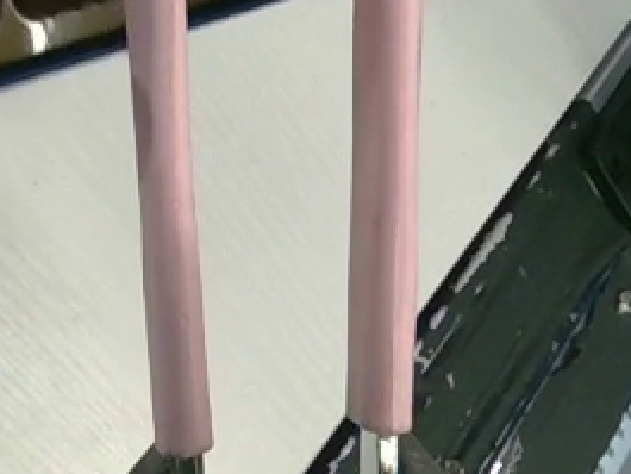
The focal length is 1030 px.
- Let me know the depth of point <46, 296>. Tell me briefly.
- The distance from the camera to point <46, 296> is 0.307 metres.
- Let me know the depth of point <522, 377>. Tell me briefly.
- The distance from the camera to point <522, 377> is 0.429 metres.
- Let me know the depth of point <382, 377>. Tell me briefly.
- The distance from the camera to point <382, 377> is 0.116 metres.
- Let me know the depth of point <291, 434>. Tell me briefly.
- The distance from the camera to point <291, 434> is 0.357 metres.
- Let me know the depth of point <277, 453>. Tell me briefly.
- The distance from the camera to point <277, 453> is 0.352 metres.
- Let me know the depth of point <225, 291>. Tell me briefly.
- The distance from the camera to point <225, 291> is 0.346 metres.
